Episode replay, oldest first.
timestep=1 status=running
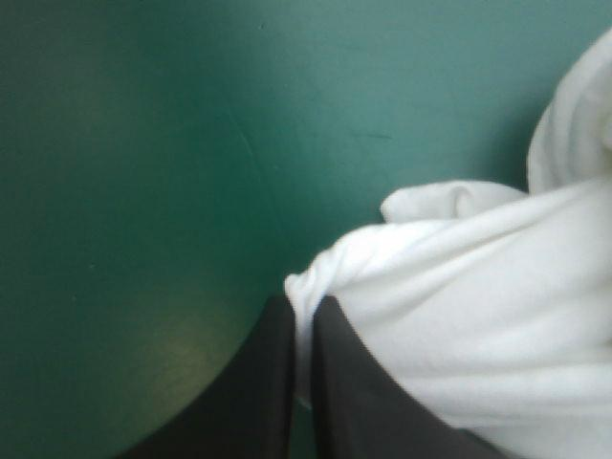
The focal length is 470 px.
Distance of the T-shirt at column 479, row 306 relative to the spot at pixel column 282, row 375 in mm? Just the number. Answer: 64
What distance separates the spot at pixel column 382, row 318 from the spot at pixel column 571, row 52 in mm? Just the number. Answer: 105
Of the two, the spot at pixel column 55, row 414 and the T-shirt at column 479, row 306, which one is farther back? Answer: spot at pixel column 55, row 414
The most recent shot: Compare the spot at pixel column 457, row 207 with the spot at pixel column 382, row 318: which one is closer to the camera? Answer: spot at pixel column 382, row 318
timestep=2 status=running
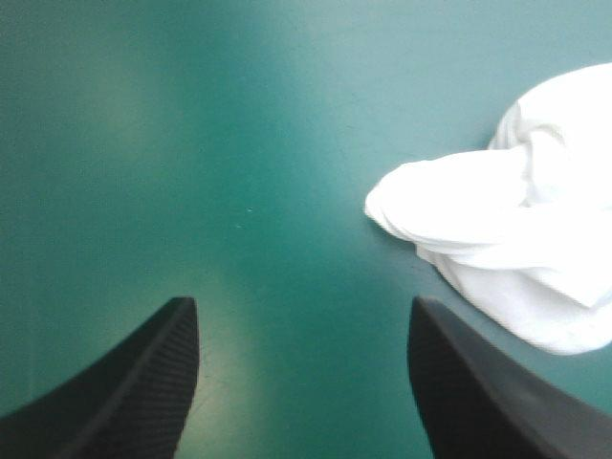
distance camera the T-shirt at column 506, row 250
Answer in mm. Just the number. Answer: 271
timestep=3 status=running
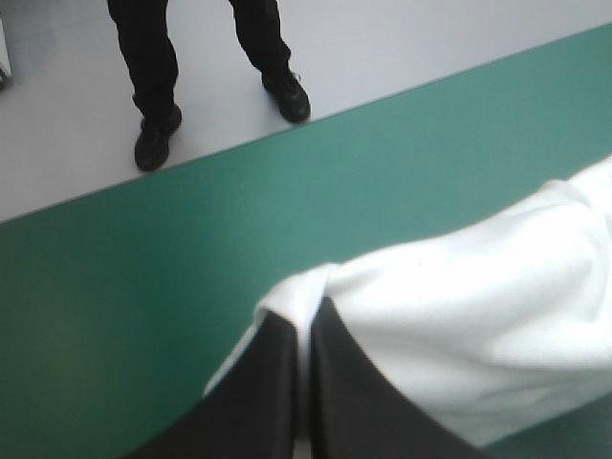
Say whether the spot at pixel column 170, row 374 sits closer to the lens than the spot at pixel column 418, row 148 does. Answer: yes
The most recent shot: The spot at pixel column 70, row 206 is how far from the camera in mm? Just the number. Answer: 598
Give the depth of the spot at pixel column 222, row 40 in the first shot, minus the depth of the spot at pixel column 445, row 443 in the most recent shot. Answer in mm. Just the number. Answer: 111
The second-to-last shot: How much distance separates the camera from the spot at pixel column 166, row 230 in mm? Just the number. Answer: 338
